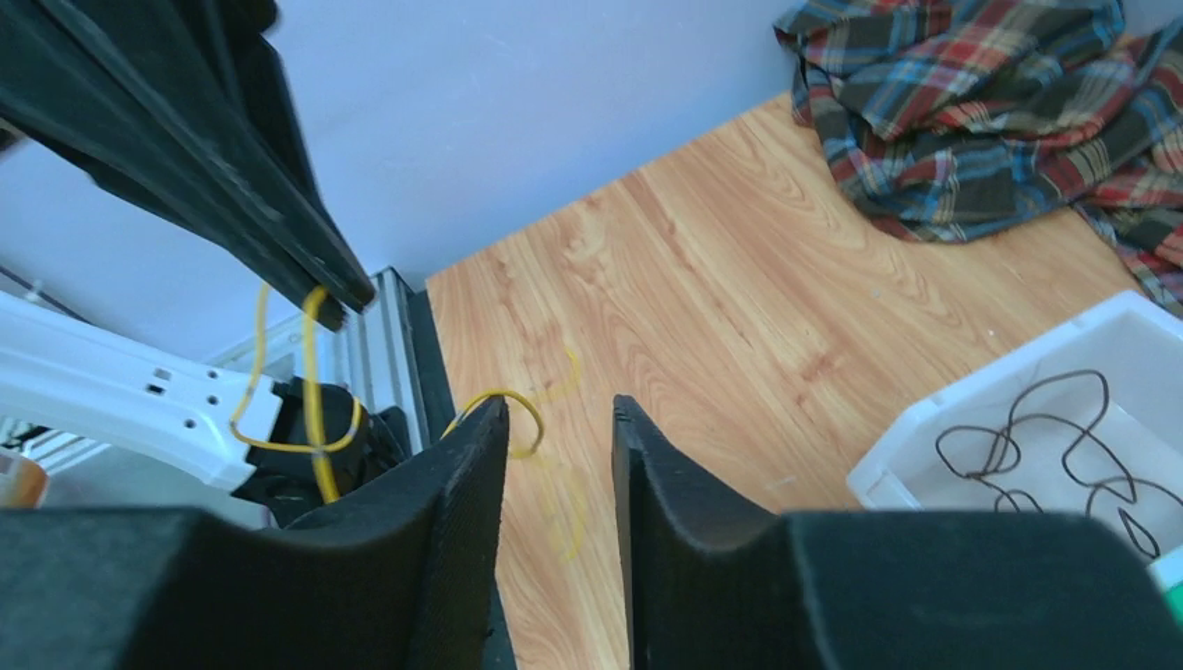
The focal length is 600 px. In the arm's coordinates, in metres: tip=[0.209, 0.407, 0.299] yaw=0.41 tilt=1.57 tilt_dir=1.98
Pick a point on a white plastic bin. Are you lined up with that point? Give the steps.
White plastic bin: pixel (1115, 348)
Where the gripper would land if lowered vertically: (720, 659)
Error right in the image ≈ 0.252 m
Error up in the image ≈ 0.133 m
Image right, in the arm's axes = (cos(yaw), sin(yaw)) = (cos(0.41), sin(0.41)) = (0.917, 0.399)
Image up, in the arm's axes = (-sin(yaw), cos(yaw)) = (-0.399, 0.917)
Move = error right × image right + error up × image up = 0.252 × (0.917, 0.399) + 0.133 × (-0.399, 0.917) = (0.178, 0.223) m
New position = tip + move = (0.209, 0.407) + (0.178, 0.223) = (0.387, 0.630) m
Length of the move = √(0.178² + 0.223²) = 0.285 m
Lined up (within 0.02 m)? 0.285 ≥ 0.02, so no
